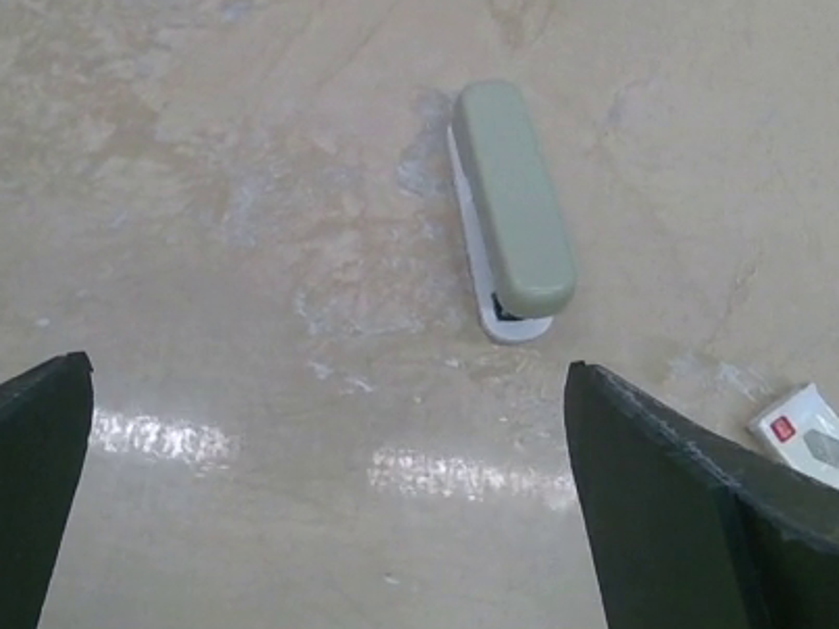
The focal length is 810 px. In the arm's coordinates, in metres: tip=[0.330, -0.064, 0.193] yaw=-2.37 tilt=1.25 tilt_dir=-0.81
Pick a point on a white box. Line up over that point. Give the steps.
White box: at (804, 432)
Spot straight below the gripper: (325, 495)
Error right in the picture ≈ 0.186 m
Error up in the picture ≈ 0.022 m
Picture right, in the arm's axes = (cos(yaw), sin(yaw)) = (cos(-2.37), sin(-2.37)) = (-0.717, -0.697)
Picture up, in the arm's axes = (-sin(yaw), cos(yaw)) = (0.697, -0.717)
Move = error right * picture right + error up * picture up = 0.186 * (-0.717, -0.697) + 0.022 * (0.697, -0.717) = (-0.118, -0.145) m
Target = tip + move = (0.330, -0.064) + (-0.118, -0.145) = (0.212, -0.209) m
Length of the move = sqrt((-0.118)^2 + (-0.145)^2) = 0.187 m
Lined up already (within 0.02 m)? 0.187 >= 0.02, so no
